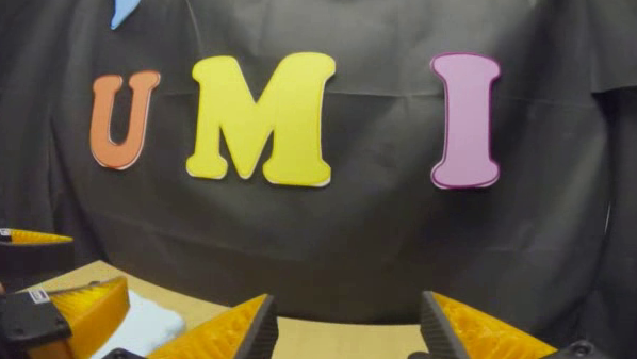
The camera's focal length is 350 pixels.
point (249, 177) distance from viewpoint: 77 centimeters
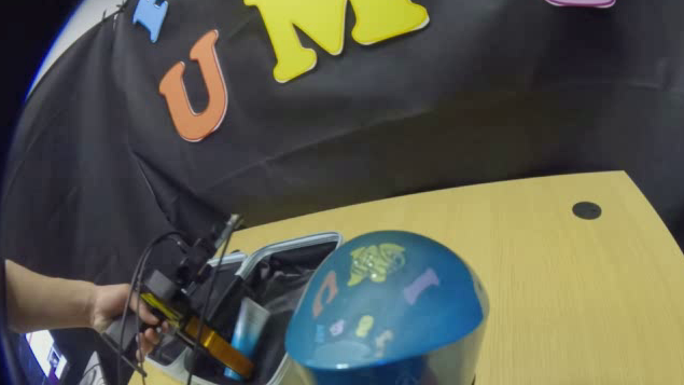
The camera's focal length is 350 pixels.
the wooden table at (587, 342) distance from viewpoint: 30 centimeters
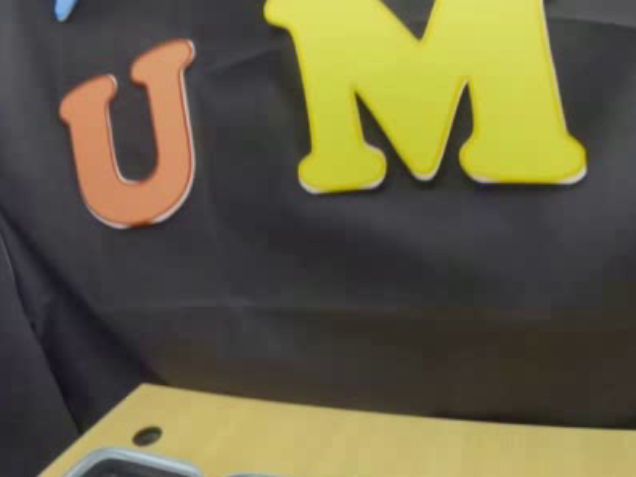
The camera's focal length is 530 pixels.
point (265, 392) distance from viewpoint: 76 centimeters
